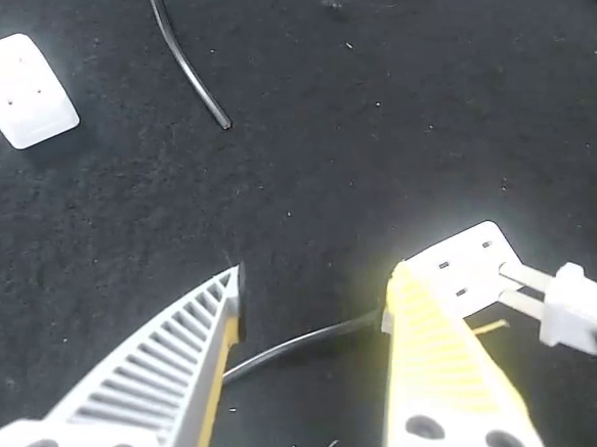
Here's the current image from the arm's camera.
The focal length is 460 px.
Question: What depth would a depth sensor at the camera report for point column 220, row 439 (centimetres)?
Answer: 16 centimetres.

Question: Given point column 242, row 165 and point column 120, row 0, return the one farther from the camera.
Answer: Point column 120, row 0.

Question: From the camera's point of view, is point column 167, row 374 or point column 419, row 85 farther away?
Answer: Point column 419, row 85.

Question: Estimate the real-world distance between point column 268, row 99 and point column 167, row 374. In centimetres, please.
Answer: 17 centimetres.

